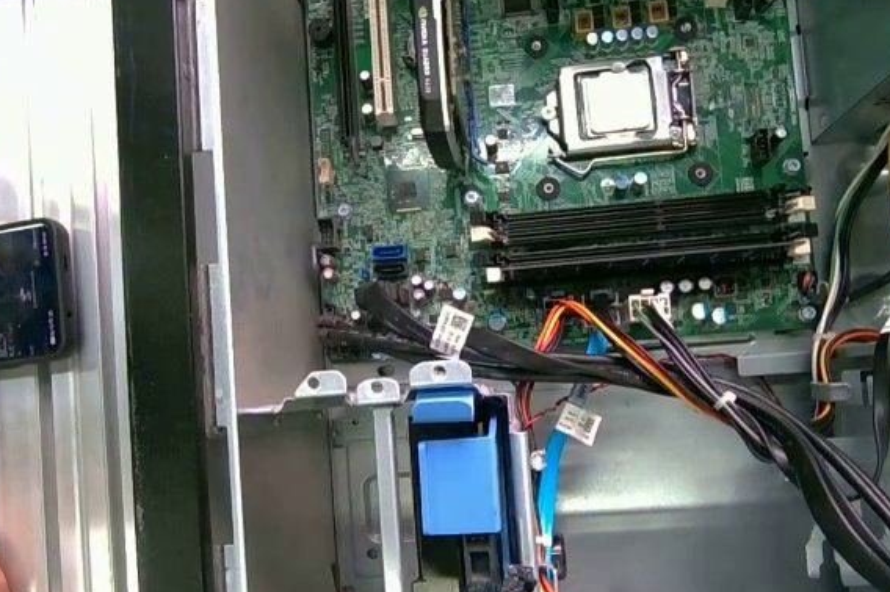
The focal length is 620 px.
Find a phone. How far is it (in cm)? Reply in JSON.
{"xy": [13, 296], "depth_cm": 34.6}
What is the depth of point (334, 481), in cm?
33.1
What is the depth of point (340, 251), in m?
0.320
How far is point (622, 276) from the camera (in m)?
0.301
